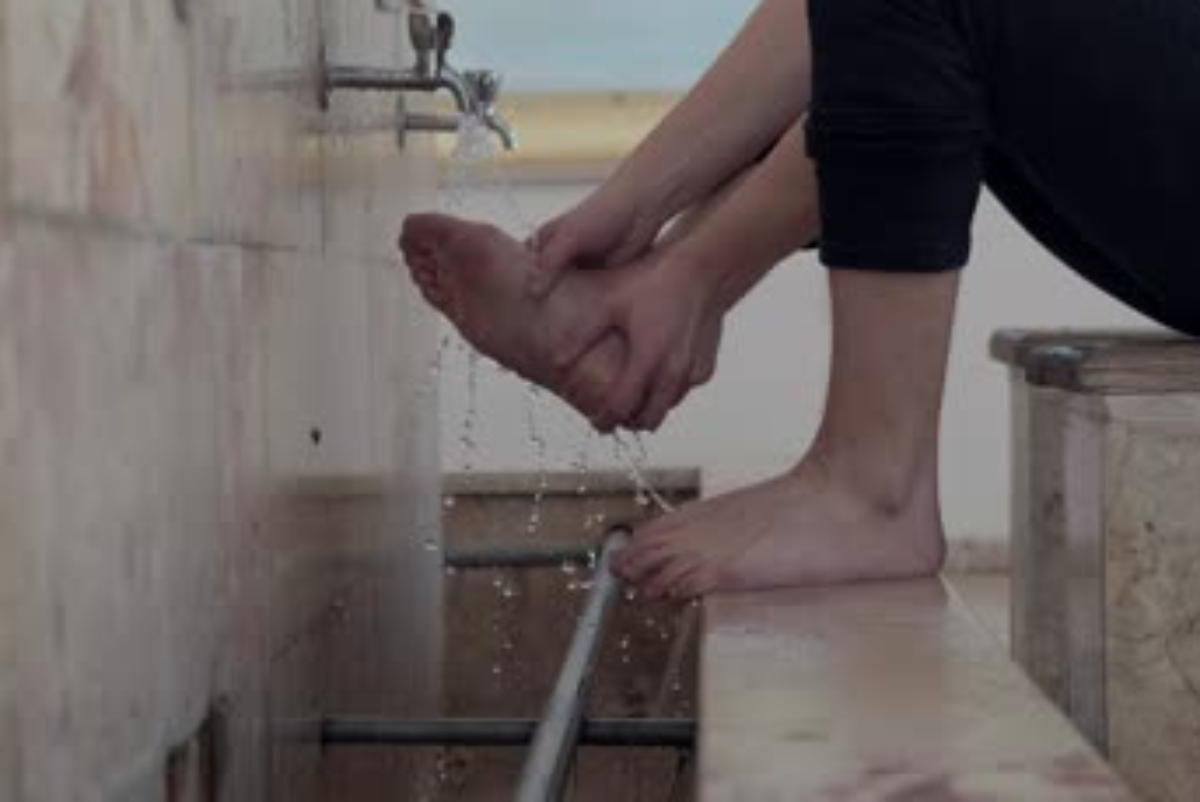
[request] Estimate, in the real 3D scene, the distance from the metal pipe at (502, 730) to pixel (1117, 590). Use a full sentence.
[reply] The straight-line distance between the metal pipe at (502, 730) and pixel (1117, 590) is 0.35 m.
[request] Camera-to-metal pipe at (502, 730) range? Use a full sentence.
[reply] The scene depth at the metal pipe at (502, 730) is 1.53 m.
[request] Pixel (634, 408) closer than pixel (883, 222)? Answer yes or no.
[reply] no
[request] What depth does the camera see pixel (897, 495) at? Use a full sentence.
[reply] Along the camera's viewing axis, pixel (897, 495) is 1.31 m out.
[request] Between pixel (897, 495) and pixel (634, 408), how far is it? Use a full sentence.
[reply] The distance separating pixel (634, 408) and pixel (897, 495) is roughly 0.18 m.
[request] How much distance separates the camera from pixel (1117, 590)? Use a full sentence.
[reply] Pixel (1117, 590) lies at roughly 1.30 m from the camera.
